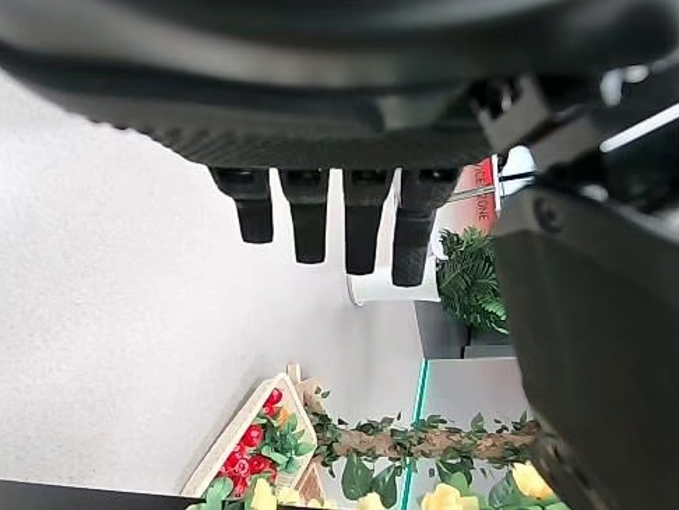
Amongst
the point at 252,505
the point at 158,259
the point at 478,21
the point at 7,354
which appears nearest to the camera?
the point at 478,21

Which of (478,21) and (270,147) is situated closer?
(478,21)

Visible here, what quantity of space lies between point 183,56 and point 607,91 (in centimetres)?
5.0

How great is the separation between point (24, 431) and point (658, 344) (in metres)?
0.80

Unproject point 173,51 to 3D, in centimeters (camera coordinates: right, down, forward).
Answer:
(-2.0, -2.5, 5.5)

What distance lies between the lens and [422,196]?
123 mm

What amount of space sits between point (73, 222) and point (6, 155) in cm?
13.5

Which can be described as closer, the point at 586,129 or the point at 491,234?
the point at 586,129

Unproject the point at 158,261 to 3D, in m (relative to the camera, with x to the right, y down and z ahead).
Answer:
(-0.390, 0.015, 0.916)

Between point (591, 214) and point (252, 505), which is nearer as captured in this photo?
point (591, 214)

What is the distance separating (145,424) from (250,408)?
269mm

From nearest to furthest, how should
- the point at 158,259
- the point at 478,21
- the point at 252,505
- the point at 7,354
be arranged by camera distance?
the point at 478,21 < the point at 252,505 < the point at 7,354 < the point at 158,259

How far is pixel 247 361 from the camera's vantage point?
115.7cm

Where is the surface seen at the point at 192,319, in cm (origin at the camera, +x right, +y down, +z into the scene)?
(-34.4, 15.0, 98.0)

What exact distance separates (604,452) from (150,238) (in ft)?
3.10

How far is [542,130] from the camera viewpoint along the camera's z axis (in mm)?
57

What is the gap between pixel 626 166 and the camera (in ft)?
0.18

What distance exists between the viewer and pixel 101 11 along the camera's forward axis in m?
0.05

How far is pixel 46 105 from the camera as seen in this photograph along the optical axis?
743 mm

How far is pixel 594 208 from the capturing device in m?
0.06

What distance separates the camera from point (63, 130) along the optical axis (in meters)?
0.77

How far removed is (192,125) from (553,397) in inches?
3.11

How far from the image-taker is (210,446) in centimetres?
97.2
